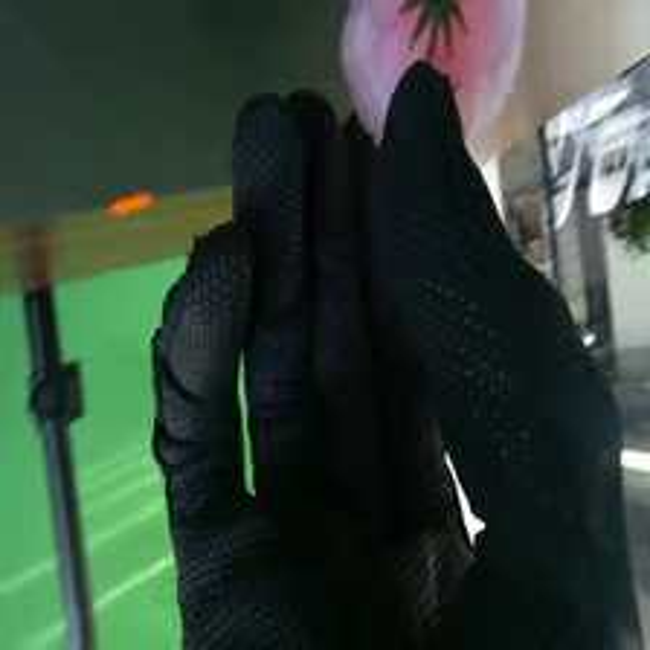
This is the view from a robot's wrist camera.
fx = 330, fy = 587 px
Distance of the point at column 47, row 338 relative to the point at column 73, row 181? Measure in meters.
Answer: Just about 0.176 meters.
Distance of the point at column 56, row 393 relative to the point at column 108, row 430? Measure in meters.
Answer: Just about 0.837 meters.
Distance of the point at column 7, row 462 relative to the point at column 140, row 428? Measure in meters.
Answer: Just about 0.314 meters.
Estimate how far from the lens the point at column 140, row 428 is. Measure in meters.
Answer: Its depth is about 1.046 meters.
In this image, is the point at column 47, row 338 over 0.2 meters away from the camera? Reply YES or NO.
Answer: YES
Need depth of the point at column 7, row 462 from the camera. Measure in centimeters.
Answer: The camera is 88.1 centimeters from the point at column 7, row 462.
